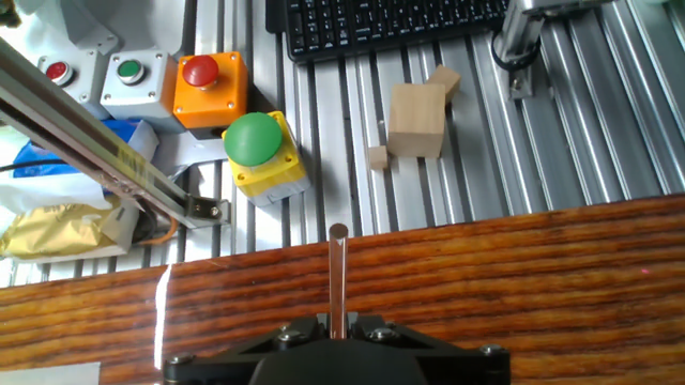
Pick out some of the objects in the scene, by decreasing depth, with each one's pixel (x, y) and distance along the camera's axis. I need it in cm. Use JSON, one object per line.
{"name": "white paper", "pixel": [176, 153], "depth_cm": 58.0}
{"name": "wooden block", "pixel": [443, 75], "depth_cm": 54.7}
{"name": "yellow green push button", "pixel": [132, 72], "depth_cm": 53.4}
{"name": "orange red push button", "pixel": [211, 90], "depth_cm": 53.4}
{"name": "wooden block", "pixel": [377, 156], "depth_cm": 53.0}
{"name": "gold foil package", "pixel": [63, 229], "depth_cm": 49.3}
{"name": "white paper", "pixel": [20, 195], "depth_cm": 49.2}
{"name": "wooden block", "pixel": [415, 128], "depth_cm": 49.2}
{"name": "yellow green push button", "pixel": [255, 138], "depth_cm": 47.2}

